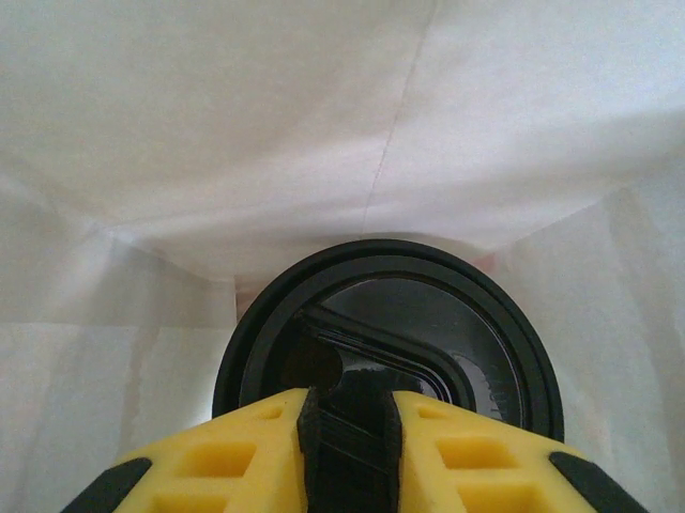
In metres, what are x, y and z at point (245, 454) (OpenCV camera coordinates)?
(-0.016, 0.033, 0.069)

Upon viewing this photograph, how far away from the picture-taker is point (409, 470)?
6.8cm

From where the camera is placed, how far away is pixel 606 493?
0.176 feet

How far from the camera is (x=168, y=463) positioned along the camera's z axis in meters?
0.062

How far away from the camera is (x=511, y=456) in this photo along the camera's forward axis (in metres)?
0.065

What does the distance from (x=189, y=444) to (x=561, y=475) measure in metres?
0.056

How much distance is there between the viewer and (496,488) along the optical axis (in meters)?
0.057

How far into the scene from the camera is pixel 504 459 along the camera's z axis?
66 mm

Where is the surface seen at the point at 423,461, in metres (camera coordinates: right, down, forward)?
(0.012, 0.030, 0.062)

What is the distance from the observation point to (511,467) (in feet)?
0.208

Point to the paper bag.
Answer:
(215, 128)

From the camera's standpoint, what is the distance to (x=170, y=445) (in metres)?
0.067

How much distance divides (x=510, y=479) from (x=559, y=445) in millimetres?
14
